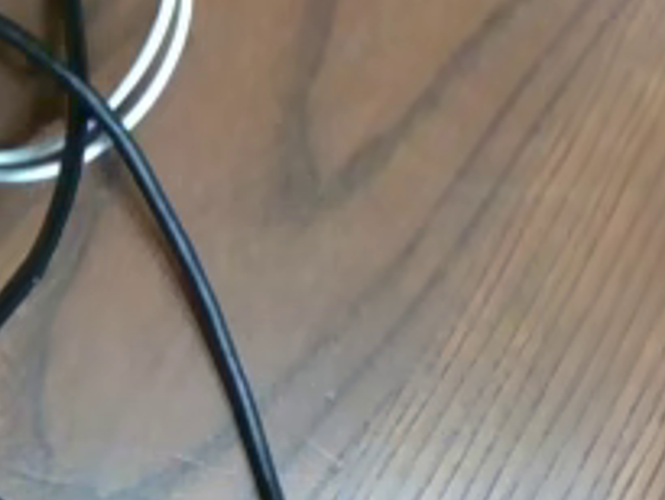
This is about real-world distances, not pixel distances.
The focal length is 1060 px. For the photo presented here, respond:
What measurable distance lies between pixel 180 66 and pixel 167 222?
4.1 centimetres

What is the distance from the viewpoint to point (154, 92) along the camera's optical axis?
27.2 cm

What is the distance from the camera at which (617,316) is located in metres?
0.321

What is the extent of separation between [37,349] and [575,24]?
0.184m

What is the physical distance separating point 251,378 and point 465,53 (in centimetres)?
11.3

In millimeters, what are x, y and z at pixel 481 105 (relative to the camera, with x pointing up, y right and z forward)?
(43, 45, 310)

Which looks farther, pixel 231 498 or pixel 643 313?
pixel 643 313

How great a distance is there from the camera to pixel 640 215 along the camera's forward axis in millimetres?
329

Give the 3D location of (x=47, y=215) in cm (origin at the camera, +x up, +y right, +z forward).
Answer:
(0.8, -6.1, 25.1)

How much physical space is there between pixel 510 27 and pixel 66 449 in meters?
0.170

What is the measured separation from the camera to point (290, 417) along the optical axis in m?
0.278

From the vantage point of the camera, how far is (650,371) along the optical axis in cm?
32.3

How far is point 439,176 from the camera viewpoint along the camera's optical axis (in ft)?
0.992

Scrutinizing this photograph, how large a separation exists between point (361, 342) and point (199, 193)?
2.26 inches

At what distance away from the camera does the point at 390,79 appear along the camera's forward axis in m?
0.300

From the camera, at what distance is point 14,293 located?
9.38 inches

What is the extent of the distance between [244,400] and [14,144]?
0.265ft

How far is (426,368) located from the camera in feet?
0.964

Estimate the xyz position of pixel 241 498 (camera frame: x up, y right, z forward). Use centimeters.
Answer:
(-6.0, -2.0, 27.1)
